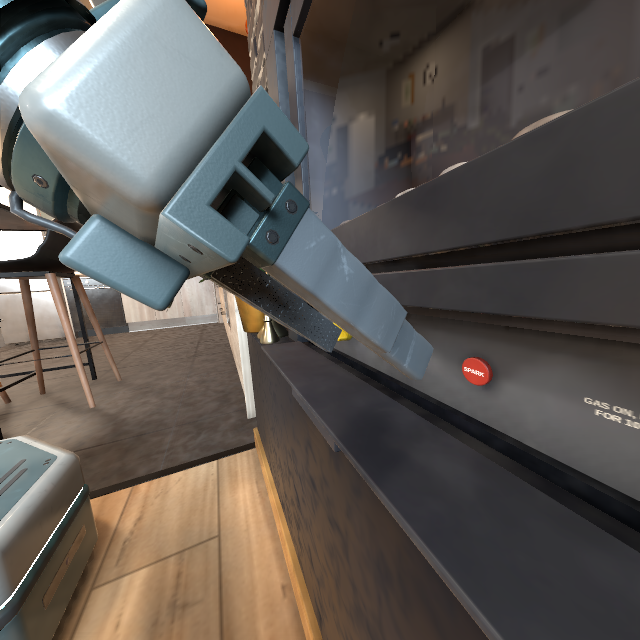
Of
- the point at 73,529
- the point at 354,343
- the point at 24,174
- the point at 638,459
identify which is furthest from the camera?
the point at 73,529

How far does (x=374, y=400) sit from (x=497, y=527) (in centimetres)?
13.4

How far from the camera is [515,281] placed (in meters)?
0.143

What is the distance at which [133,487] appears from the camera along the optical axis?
2.463 ft

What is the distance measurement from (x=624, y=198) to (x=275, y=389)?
0.459 metres

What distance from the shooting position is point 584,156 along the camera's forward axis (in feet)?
0.365

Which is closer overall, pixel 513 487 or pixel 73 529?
pixel 513 487

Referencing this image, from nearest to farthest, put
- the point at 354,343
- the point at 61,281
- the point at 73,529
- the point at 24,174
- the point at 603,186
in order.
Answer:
1. the point at 24,174
2. the point at 603,186
3. the point at 354,343
4. the point at 73,529
5. the point at 61,281

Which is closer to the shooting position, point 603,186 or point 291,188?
point 291,188

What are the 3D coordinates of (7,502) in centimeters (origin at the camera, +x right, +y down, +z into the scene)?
(-51.9, 30.3, 40.6)

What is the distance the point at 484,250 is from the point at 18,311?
16.229ft

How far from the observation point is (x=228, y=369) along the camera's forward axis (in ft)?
5.797

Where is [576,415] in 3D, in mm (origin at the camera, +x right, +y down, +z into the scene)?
(160, 60, 152)

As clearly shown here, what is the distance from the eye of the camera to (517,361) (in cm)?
17.9

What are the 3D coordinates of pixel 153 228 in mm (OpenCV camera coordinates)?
(-51, -28, 75)

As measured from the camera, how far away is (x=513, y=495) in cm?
13.3

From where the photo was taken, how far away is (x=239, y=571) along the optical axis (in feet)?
1.681

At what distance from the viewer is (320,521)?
29.5 centimetres

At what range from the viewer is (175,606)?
46.2cm

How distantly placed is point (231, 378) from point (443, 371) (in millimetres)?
1555

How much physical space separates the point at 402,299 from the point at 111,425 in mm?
1443

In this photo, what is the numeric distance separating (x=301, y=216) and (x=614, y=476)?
0.223 meters

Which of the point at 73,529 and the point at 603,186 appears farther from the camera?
the point at 73,529
